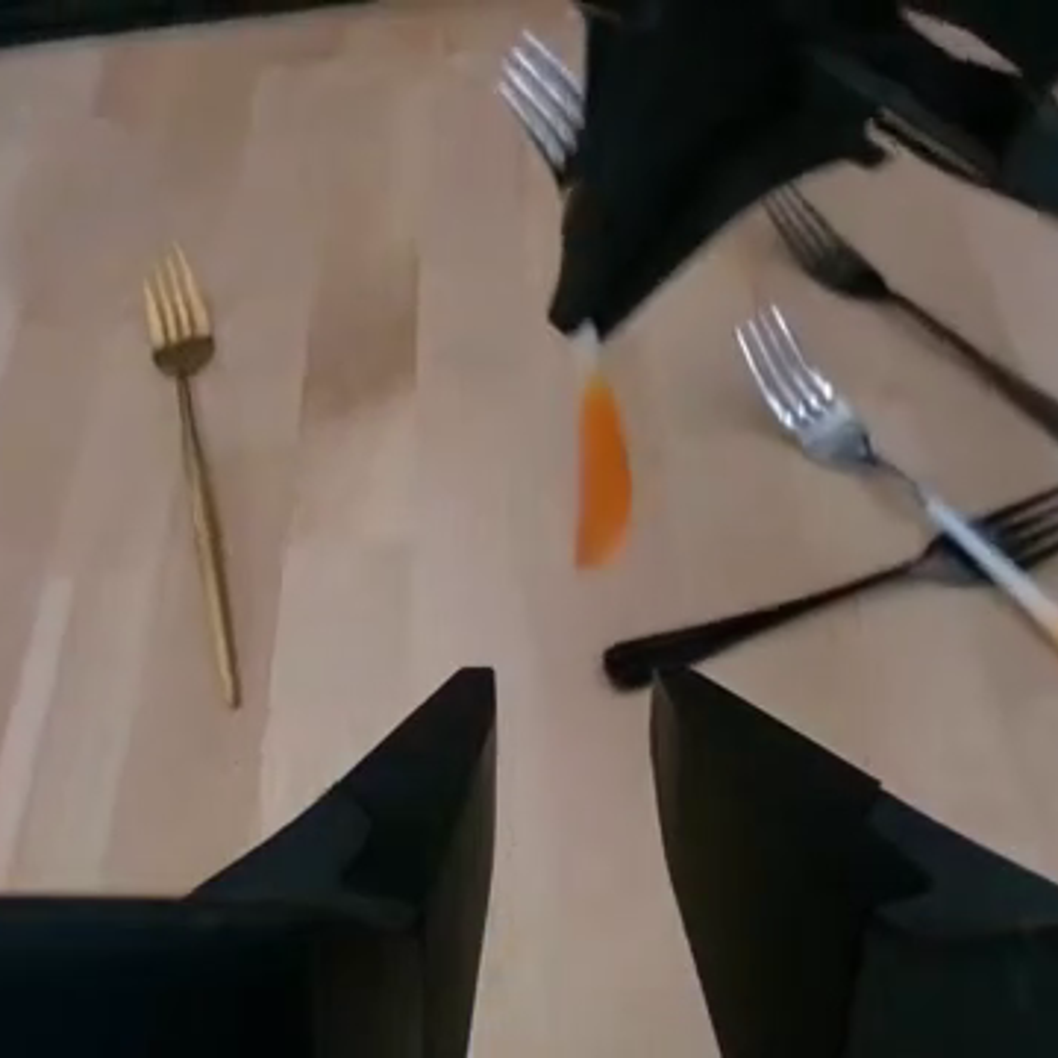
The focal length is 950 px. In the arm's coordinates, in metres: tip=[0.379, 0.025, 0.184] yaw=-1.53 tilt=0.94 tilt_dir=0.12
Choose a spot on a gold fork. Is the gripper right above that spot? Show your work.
Gold fork: at (174, 307)
Going straight down, the gripper lands at: (593, 979)
Error right in the image ≈ -0.169 m
Error up in the image ≈ 0.280 m
Image right, in the arm's axes = (cos(yaw), sin(yaw)) = (cos(-1.53), sin(-1.53)) = (0.041, -0.999)
Image up, in the arm's axes = (-sin(yaw), cos(yaw)) = (0.999, 0.041)
Move = error right × image right + error up × image up = -0.169 × (0.041, -0.999) + 0.280 × (0.999, 0.041) = (0.273, 0.180) m
New position = tip + move = (0.379, 0.025) + (0.273, 0.180) = (0.652, 0.205) m
Distance to move = √(0.273² + 0.180²) = 0.327 m
Lined up (within 0.02 m)? 0.327 ≥ 0.02, so no
